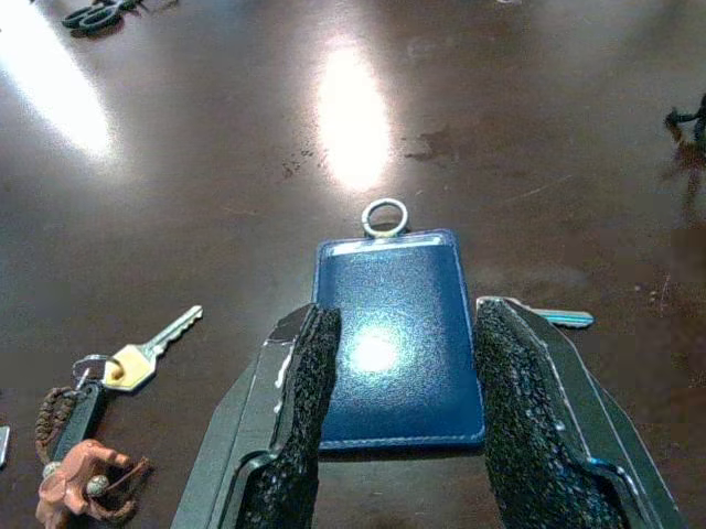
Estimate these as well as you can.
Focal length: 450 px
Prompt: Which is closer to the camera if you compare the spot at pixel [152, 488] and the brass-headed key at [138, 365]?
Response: The spot at pixel [152, 488].

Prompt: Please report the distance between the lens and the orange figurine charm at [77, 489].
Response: 15.6 cm.

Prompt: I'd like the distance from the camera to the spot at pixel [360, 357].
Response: 18.1 cm.

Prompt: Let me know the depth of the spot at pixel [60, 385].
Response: 19.8 cm.

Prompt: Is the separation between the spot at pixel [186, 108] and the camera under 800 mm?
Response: Yes.

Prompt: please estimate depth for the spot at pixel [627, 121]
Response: 25.7 cm.

